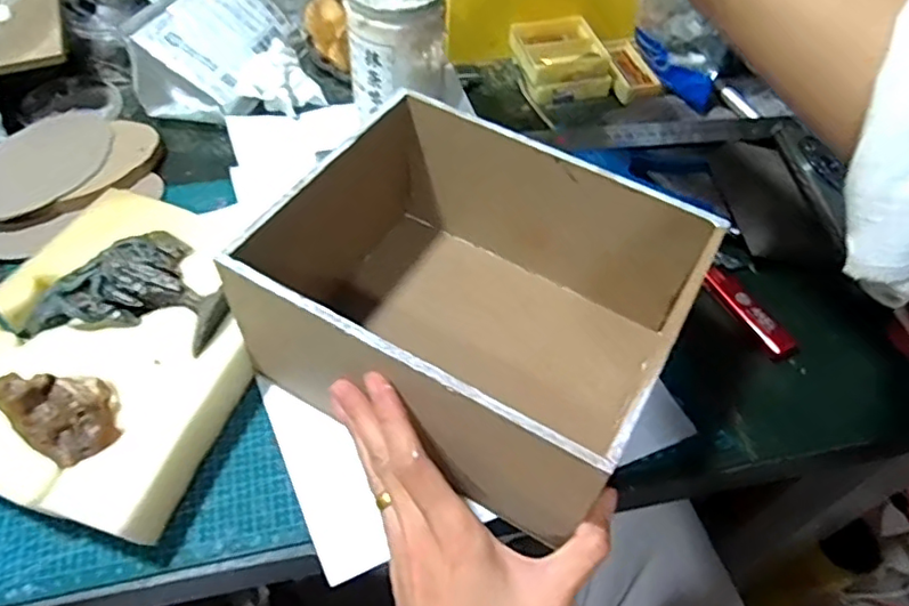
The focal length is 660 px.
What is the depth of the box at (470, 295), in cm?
39.1
